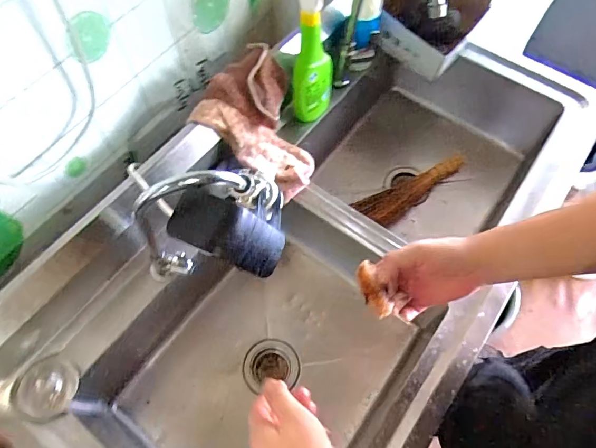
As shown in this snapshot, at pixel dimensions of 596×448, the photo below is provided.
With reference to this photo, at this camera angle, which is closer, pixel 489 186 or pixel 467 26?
pixel 467 26

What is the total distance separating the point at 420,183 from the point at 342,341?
0.44m

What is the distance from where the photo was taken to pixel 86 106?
64.2cm

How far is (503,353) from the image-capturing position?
1476mm

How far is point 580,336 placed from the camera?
4.738ft

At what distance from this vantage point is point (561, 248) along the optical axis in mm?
457

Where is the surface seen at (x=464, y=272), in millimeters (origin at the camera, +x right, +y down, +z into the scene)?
(194, 56, 488)

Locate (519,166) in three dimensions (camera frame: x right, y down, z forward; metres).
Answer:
(0.573, -0.149, 1.084)

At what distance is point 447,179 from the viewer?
42.98 inches

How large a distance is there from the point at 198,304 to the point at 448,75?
2.718 feet

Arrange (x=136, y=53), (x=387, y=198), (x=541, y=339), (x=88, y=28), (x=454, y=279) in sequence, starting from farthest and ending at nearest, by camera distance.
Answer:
(x=541, y=339), (x=387, y=198), (x=136, y=53), (x=88, y=28), (x=454, y=279)

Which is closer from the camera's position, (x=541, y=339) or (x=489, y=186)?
(x=489, y=186)

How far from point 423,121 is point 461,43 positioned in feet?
0.85

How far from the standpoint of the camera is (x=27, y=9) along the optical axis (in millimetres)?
502

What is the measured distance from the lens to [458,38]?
0.97 metres

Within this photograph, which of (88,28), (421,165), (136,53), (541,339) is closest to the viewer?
(88,28)

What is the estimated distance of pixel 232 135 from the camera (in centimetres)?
73.4

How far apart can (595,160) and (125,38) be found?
4.222 feet

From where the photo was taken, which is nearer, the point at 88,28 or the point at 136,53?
the point at 88,28

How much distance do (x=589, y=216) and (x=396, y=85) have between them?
2.607 ft

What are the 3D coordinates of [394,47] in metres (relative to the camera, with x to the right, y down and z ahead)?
(0.219, -0.400, 0.953)

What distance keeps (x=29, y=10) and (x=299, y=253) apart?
62.7 cm

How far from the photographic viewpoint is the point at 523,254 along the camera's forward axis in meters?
0.47
